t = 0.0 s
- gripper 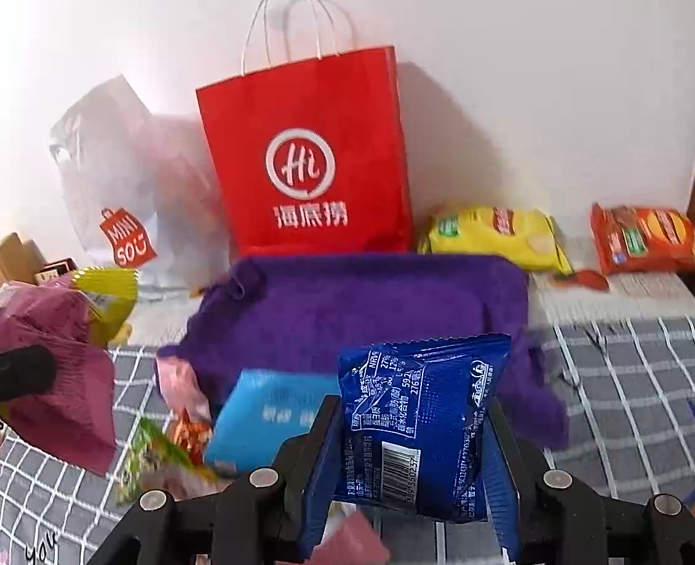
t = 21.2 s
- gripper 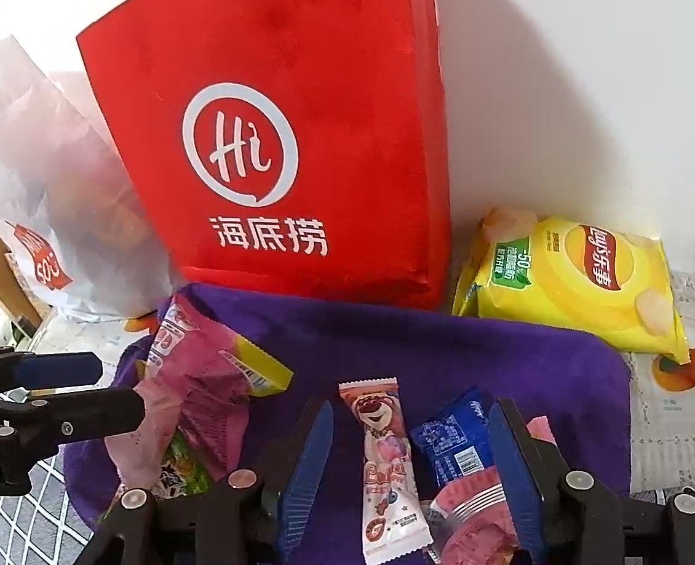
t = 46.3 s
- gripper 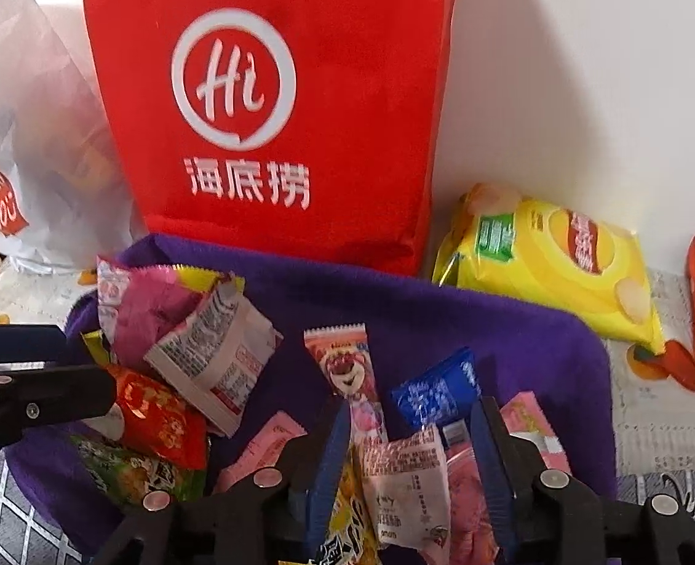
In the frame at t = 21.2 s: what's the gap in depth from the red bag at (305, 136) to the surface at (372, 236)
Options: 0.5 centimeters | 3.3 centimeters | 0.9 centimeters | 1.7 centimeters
3.3 centimeters

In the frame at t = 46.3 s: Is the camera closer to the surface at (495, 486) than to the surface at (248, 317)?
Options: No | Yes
Yes

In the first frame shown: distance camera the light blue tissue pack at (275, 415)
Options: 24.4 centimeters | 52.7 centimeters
24.4 centimeters

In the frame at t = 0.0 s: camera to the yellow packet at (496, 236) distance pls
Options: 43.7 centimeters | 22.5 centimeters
43.7 centimeters

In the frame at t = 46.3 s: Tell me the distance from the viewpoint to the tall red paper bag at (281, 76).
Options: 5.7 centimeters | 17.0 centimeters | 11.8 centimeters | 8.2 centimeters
17.0 centimeters

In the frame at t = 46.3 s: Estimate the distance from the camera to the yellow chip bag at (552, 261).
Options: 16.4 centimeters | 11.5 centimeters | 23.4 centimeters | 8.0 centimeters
23.4 centimeters

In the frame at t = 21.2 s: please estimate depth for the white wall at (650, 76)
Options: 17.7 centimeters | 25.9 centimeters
17.7 centimeters

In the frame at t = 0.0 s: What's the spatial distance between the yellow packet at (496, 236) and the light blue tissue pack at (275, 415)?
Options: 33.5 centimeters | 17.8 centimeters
33.5 centimeters

